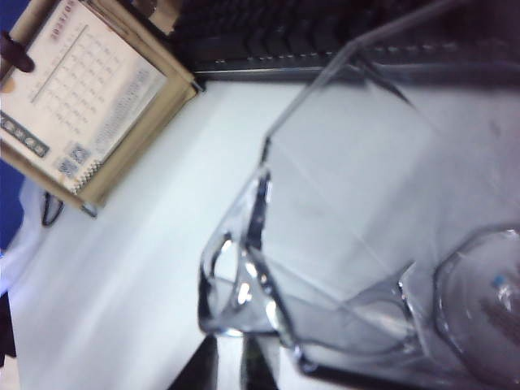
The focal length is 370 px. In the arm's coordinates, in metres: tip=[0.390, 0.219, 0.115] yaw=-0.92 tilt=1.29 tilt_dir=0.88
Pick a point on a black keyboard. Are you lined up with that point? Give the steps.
Black keyboard: pixel (268, 36)
Spot straight below the gripper: below the image
Offset right in the image ≈ -0.019 m
Offset up in the image ≈ 0.216 m
Image right, in the arm's axes = (cos(yaw), sin(yaw)) = (cos(-0.92), sin(-0.92)) = (0.606, -0.796)
Image up, in the arm's axes = (-sin(yaw), cos(yaw)) = (0.796, 0.606)
Move = offset right · image right + offset up · image up = -0.019 · (0.606, -0.796) + 0.216 · (0.796, 0.606) = (0.160, 0.146) m
New position = tip + move = (0.390, 0.219) + (0.160, 0.146) = (0.550, 0.365) m
Distance to move = √(0.160² + 0.146²) = 0.217 m
Lined up (within 0.02 m)? 0.217 ≥ 0.02, so no
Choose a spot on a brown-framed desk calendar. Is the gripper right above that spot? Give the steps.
Brown-framed desk calendar: pixel (82, 97)
Spot straight below the gripper: below the image
Offset right in the image ≈ -0.224 m
Offset up in the image ≈ 0.267 m
Image right, in the arm's axes = (cos(yaw), sin(yaw)) = (cos(-0.92), sin(-0.92)) = (0.606, -0.796)
Image up, in the arm's axes = (-sin(yaw), cos(yaw)) = (0.796, 0.606)
Move = offset right · image right + offset up · image up = -0.224 · (0.606, -0.796) + 0.267 · (0.796, 0.606) = (0.077, 0.340) m
New position = tip + move = (0.390, 0.219) + (0.077, 0.340) = (0.467, 0.559) m
Distance to move = √(0.077² + 0.340²) = 0.349 m
Lined up (within 0.02 m)? 0.349 ≥ 0.02, so no
